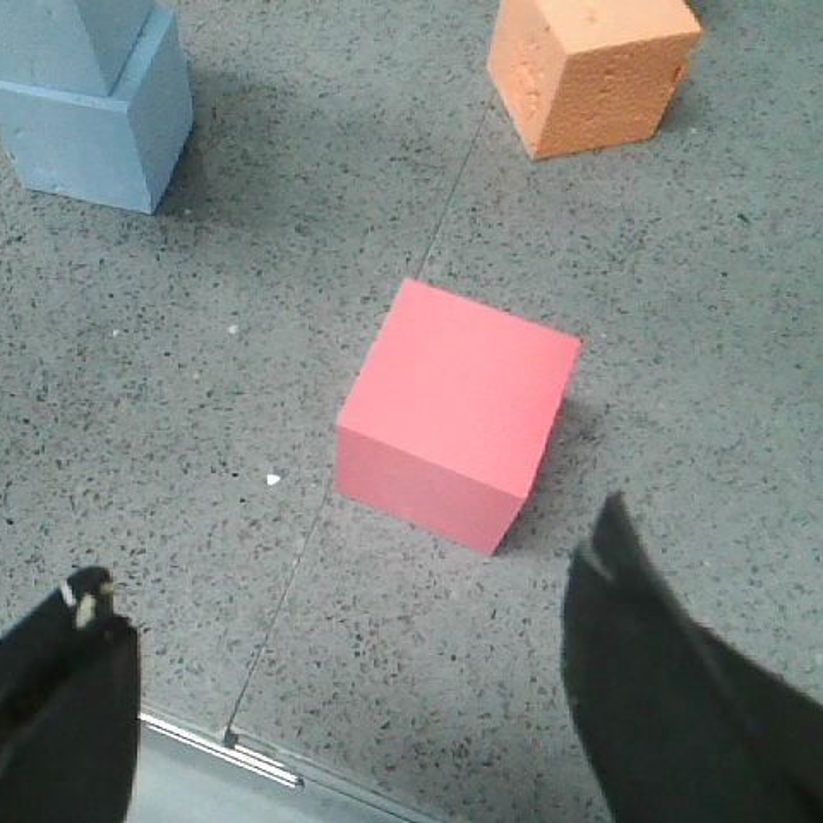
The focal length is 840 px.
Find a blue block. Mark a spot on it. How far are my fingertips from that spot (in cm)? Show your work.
Where the fingertips would meet: at (348, 623), depth ~ 11.7 cm
Blue block: at (102, 150), depth ~ 34.1 cm
Forward = object depth - fingertip depth = 34.1 - 11.7 = 22.4 cm
Right of the fingertips ~ -9.3 cm
Down from the fingertips ~ -12.9 cm
Distance = sqrt(forward**2 + right**2 + down**2) = sqrt(22.4**2 + (-9.3)**2 + (-12.9)**2) = 27.5 cm
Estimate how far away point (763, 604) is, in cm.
29.3
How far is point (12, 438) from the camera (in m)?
0.321
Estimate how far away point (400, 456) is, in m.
0.259
